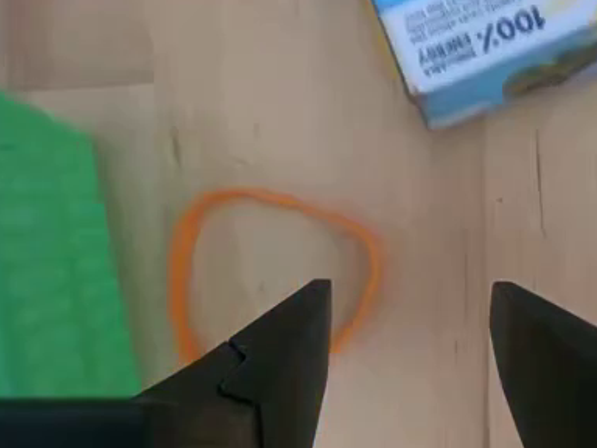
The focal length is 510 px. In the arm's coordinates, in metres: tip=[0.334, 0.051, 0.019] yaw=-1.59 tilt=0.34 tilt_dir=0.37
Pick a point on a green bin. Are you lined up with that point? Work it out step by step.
Green bin: at (2, 313)
Spot straight below the gripper: (427, 275)
Offset right in the image ~ -0.078 m
Offset up in the image ~ 0.000 m
Image right, in the arm's axes = (cos(yaw), sin(yaw)) = (cos(-1.59), sin(-1.59)) = (-0.019, -1.000)
Image up, in the arm's axes = (-sin(yaw), cos(yaw)) = (1.000, -0.019)
Move = offset right * image right + offset up * image up = -0.078 * (-0.019, -1.000) + 0.000 * (1.000, -0.019) = (0.001, 0.078) m
New position = tip + move = (0.334, 0.051) + (0.001, 0.078) = (0.335, 0.129) m
Length of the move = sqrt(0.001**2 + 0.078**2) = 0.078 m
Lined up (within 0.02 m)? 0.078 >= 0.02, so no
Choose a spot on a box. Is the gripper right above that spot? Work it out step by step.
Box: at (524, 10)
Spot straight below the gripper: (427, 275)
Offset right in the image ~ 0.021 m
Offset up in the image ~ 0.060 m
Image right, in the arm's axes = (cos(yaw), sin(yaw)) = (cos(-1.59), sin(-1.59)) = (-0.019, -1.000)
Image up, in the arm's axes = (-sin(yaw), cos(yaw)) = (1.000, -0.019)
Move = offset right * image right + offset up * image up = 0.021 * (-0.019, -1.000) + 0.060 * (1.000, -0.019) = (0.060, -0.022) m
New position = tip + move = (0.334, 0.051) + (0.060, -0.022) = (0.394, 0.029) m
Length of the move = sqrt(0.060**2 + (-0.022)**2) = 0.064 m
Lined up (within 0.02 m)? 0.064 >= 0.02, so no
